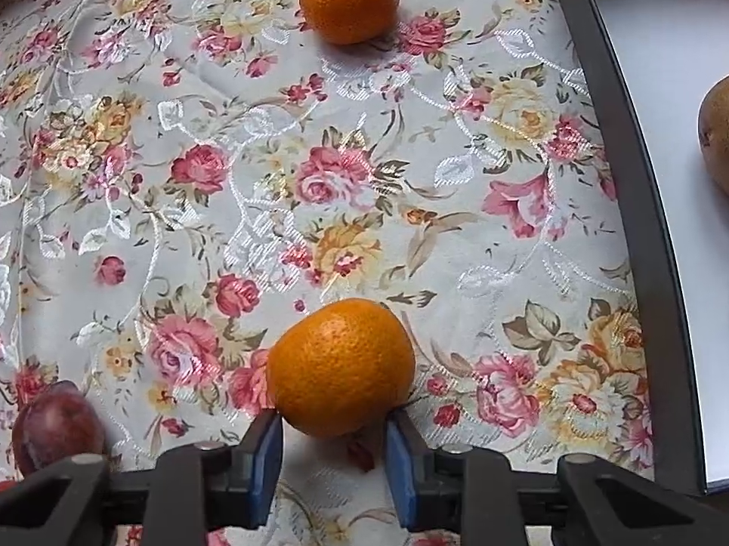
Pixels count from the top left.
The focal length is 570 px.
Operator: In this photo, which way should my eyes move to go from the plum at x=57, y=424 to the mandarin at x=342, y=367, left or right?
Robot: right
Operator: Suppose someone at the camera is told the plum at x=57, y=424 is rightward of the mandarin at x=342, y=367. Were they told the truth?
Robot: no
